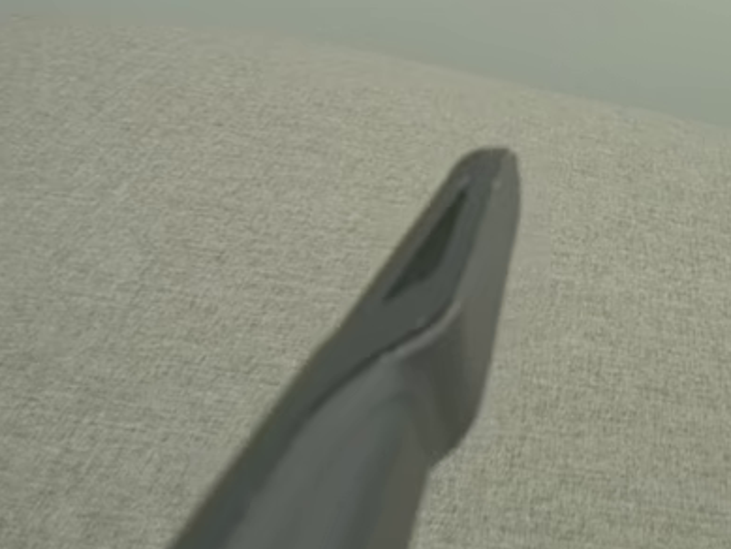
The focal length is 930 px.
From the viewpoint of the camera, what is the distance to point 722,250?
0.324 metres

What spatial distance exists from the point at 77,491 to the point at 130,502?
0.012 metres

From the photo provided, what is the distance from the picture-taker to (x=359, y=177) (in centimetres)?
35.3

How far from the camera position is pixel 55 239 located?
325 millimetres

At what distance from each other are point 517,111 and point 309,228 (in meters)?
0.129

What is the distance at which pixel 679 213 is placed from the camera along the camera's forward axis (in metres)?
0.344

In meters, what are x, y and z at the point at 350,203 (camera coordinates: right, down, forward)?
(-0.005, -0.025, 0.339)

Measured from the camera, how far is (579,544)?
0.233 metres

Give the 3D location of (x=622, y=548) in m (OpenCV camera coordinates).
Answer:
(0.063, 0.069, 0.232)

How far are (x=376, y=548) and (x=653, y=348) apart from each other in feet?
0.733

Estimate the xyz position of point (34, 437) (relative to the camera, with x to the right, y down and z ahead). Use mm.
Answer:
(-76, 38, 265)

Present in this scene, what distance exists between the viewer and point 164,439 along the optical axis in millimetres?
262

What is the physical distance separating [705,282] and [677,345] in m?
0.036

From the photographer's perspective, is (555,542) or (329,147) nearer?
(555,542)

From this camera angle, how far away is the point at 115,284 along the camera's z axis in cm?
30.7

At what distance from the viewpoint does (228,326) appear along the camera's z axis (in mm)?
293

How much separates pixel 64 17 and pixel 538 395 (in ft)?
1.050

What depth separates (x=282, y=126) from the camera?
0.382 metres

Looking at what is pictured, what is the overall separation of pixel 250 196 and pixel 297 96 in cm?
7.9
